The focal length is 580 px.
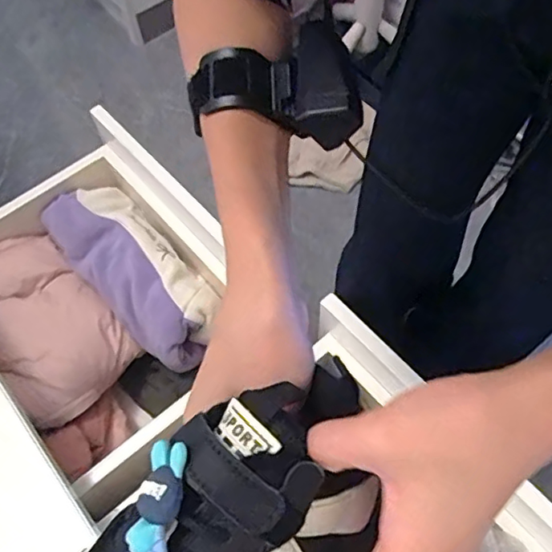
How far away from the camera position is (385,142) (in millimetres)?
554

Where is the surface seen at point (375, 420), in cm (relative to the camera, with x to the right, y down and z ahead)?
(3.8, 5.5, 22.1)

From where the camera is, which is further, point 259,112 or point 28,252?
point 28,252

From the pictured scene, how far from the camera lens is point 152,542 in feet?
0.700

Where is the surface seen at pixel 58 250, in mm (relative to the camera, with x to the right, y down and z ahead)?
(-347, -40, 926)

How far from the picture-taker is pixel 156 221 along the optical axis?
0.934 m

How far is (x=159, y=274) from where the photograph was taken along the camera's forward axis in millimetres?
854

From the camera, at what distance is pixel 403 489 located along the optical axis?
0.216 m

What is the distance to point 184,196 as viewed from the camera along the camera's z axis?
989 millimetres

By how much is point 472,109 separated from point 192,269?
0.489 meters

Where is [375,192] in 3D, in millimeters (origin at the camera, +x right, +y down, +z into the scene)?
(109, -91, 637)

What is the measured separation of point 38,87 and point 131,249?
2.882ft

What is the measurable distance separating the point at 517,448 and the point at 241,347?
0.407 feet

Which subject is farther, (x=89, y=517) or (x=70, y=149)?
(x=70, y=149)

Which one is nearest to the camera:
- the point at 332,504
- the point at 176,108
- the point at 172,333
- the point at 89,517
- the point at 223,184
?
the point at 332,504

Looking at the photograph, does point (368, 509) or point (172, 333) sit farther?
point (172, 333)

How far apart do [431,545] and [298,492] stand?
52 millimetres

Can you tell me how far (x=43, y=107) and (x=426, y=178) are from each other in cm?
120.9

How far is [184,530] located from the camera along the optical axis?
0.223 m

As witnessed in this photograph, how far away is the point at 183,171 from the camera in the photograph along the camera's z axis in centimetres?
135.0

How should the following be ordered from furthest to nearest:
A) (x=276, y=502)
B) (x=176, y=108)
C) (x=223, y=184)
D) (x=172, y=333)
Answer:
(x=176, y=108) → (x=172, y=333) → (x=223, y=184) → (x=276, y=502)

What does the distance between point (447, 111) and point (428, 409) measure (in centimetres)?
37.7

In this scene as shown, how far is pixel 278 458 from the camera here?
227 millimetres
